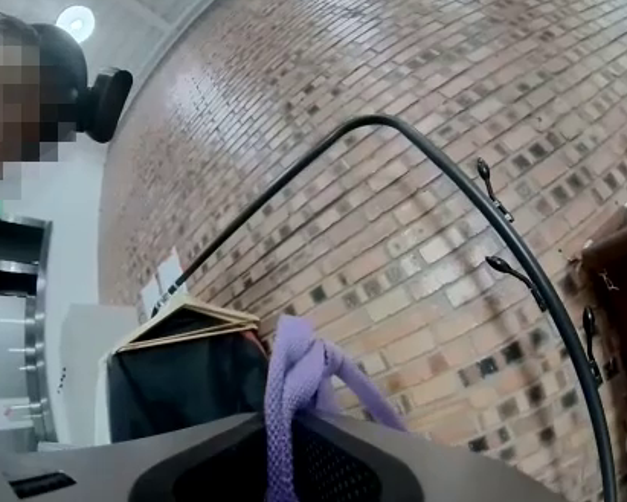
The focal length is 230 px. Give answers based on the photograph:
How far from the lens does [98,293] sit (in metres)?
1.70

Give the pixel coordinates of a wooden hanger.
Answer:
(177,304)

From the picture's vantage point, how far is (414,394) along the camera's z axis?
50.5 centimetres

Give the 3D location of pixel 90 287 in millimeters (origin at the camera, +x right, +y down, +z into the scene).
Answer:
(-2196, 293, 1670)

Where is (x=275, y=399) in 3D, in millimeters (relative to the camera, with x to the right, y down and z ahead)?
(-16, 65, 89)

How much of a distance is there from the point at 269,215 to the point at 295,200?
11.5 centimetres

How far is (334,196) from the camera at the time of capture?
0.74m

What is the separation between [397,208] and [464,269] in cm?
23.8

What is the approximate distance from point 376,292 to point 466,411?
0.39 metres

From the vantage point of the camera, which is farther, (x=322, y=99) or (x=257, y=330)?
(x=322, y=99)

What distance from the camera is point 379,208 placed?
0.66 m

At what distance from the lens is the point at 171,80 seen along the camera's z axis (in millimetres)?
1870

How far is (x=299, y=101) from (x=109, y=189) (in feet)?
8.49

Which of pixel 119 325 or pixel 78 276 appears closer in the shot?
pixel 119 325

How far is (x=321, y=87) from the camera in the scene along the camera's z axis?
0.87 meters

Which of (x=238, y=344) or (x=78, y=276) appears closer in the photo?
(x=238, y=344)

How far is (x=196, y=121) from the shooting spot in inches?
51.83

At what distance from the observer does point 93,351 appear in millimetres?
832
